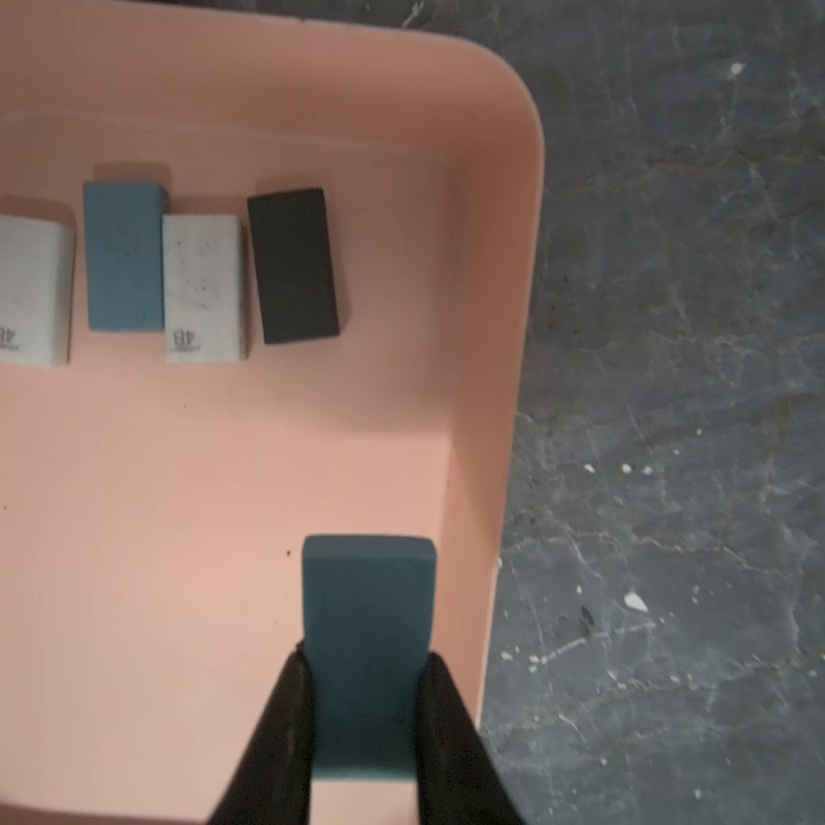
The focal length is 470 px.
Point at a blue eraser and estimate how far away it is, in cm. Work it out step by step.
Location: (368, 576)
Endpoints: (368, 536), (368, 779)
Span in pixels = 779 − 536 = 243 px
Actual span ≈ 4.4 cm
Distance from the camera = focal length × actual span ÷ span in pixels = 470 × 4.4 ÷ 243 = 8.5 cm
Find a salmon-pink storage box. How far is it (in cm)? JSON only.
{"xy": [66, 521], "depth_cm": 16.6}
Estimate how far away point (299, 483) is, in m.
0.17
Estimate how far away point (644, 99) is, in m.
0.17
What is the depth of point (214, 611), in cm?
16.9
